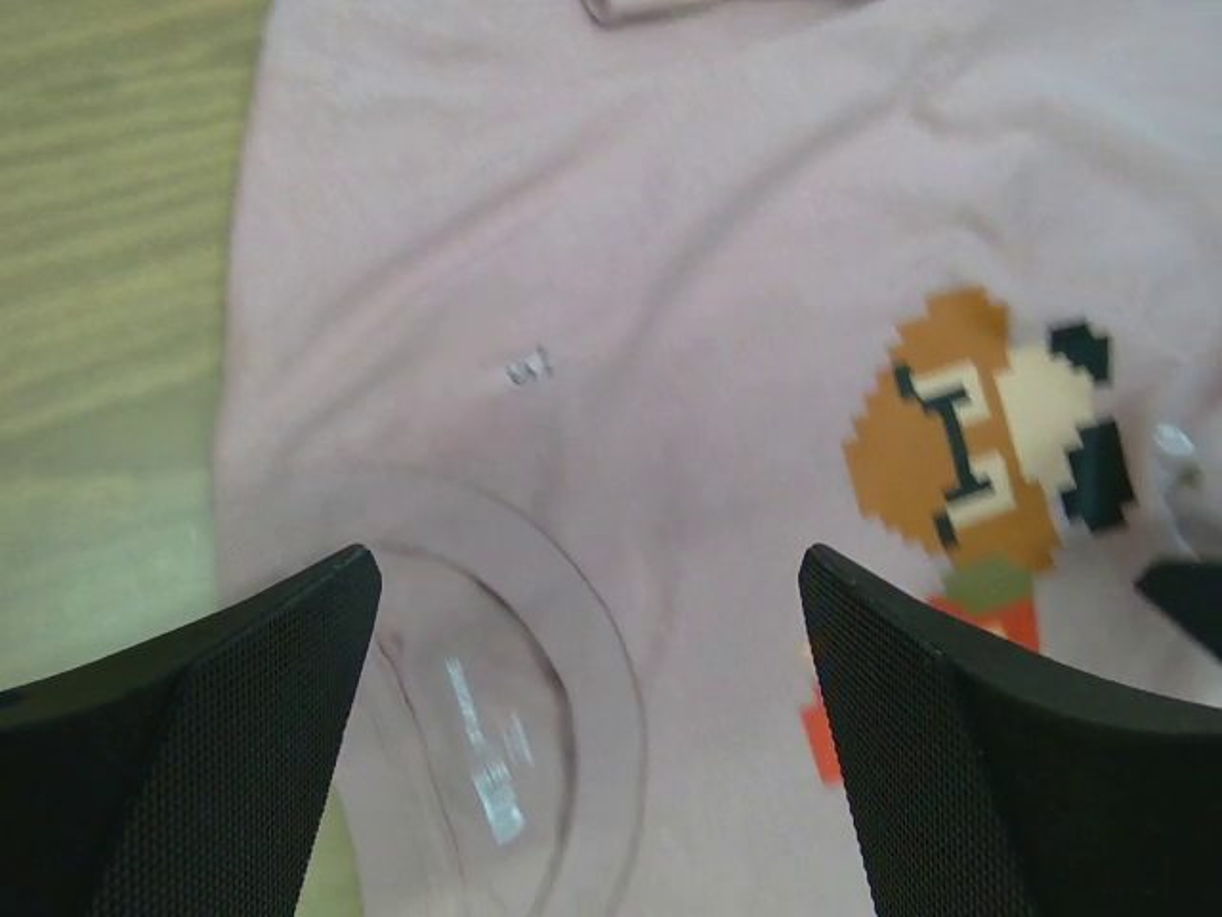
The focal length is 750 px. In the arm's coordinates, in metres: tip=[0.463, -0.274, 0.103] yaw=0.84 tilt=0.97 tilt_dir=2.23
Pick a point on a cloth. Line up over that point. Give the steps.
Cloth: at (613, 319)
Going straight down, the gripper lands at: (526, 549)
Gap right in the image ≈ 0.027 m
Gap up in the image ≈ 0.072 m
Image right, in the arm's axes = (cos(yaw), sin(yaw)) = (cos(0.84), sin(0.84)) = (0.667, 0.745)
Image up, in the arm's axes = (-sin(yaw), cos(yaw)) = (-0.745, 0.667)
Move = gap right × image right + gap up × image up = 0.027 × (0.667, 0.745) + 0.072 × (-0.745, 0.667) = (-0.036, 0.068) m
New position = tip + move = (0.463, -0.274) + (-0.036, 0.068) = (0.427, -0.206) m
Length of the move = √((-0.036)² + 0.068²) = 0.077 m
Lined up to begin with (within 0.02 m)? 0.077 ≥ 0.02, so no
